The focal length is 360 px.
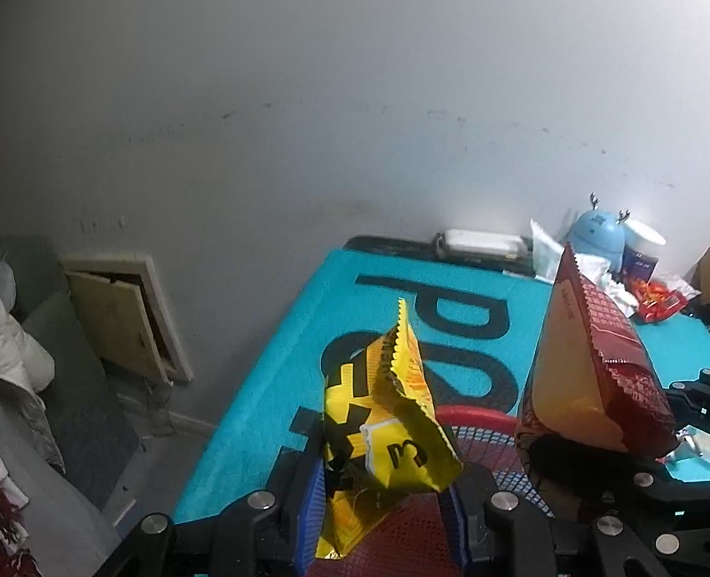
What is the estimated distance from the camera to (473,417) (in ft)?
0.618

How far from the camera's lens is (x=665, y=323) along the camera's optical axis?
358 millimetres

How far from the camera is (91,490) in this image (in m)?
0.694

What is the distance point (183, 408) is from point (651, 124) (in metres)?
1.266

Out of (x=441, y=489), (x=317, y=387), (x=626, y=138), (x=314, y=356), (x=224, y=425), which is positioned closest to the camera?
(x=441, y=489)

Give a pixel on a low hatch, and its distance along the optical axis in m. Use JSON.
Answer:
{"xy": [123, 319], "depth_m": 0.736}

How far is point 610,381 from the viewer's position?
7.7 centimetres

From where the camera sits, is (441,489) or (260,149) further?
(260,149)

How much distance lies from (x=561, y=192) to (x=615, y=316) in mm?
427

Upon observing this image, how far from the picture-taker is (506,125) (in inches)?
16.61

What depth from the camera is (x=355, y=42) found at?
407mm

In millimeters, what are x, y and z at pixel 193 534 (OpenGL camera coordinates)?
(-39, -54, -62)

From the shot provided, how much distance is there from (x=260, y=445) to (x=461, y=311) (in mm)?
244

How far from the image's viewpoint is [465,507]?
0.069 m

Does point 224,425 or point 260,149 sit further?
point 260,149

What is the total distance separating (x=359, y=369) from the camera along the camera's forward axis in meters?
0.111

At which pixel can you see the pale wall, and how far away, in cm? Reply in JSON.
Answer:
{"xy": [322, 91], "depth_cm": 45.4}

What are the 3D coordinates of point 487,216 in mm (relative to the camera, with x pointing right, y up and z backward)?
(190, 110, -494)

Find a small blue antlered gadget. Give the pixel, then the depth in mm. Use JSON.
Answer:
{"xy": [599, 231], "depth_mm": 395}

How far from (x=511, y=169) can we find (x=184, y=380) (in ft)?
2.890
